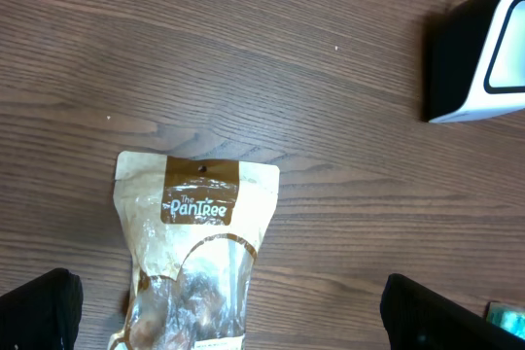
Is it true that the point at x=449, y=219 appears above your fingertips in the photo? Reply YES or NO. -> YES.
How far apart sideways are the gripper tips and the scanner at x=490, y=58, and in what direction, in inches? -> right 9.4
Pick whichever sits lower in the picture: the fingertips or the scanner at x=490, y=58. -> The fingertips.
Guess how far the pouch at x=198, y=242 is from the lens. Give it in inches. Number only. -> 11.4
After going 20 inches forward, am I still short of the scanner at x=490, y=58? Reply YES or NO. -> NO.
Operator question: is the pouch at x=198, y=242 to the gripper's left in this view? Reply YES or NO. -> YES.
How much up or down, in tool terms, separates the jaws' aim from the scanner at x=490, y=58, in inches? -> up 1.7
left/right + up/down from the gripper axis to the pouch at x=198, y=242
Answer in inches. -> left 1.1 and down 4.4
